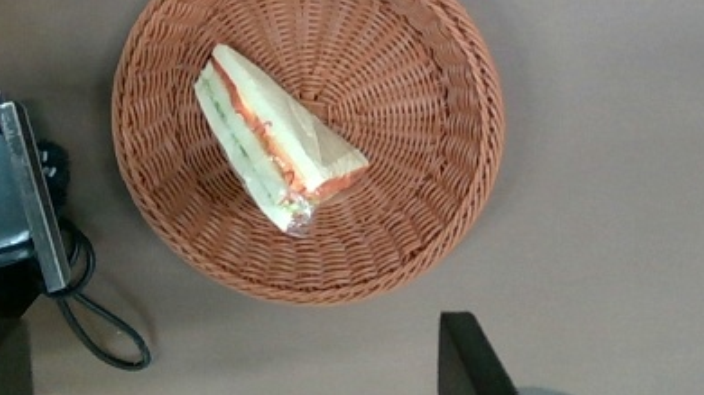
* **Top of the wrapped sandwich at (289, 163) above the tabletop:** 13 centimeters
